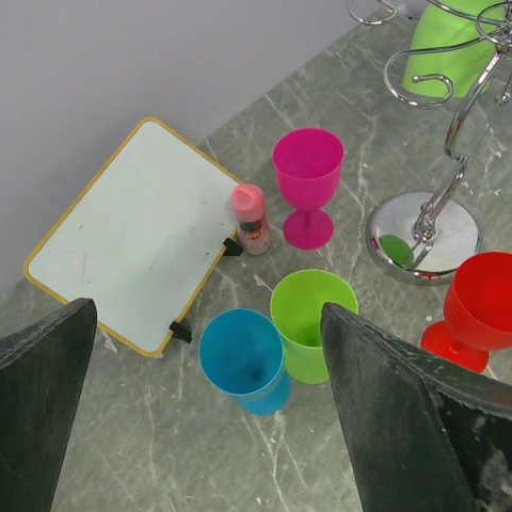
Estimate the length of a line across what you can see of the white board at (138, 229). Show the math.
True span ≈ 20.7 cm
Endpoints: (82, 193), (207, 274)
Span in pixels = √((207 − 82)² + (274 − 193)²) = 149 px
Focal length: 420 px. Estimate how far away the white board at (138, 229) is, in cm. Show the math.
Distance from the camera = focal length × true span ÷ span in pixels = 420 × 20.7 ÷ 149 = 58.3 cm
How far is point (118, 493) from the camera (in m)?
0.510
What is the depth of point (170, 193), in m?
0.610
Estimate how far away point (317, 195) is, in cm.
50.5
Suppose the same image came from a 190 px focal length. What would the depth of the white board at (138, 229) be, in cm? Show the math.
Distance from the camera = focal length × true span ÷ span in pixels = 190 × 20.7 ÷ 149 = 26.4 cm
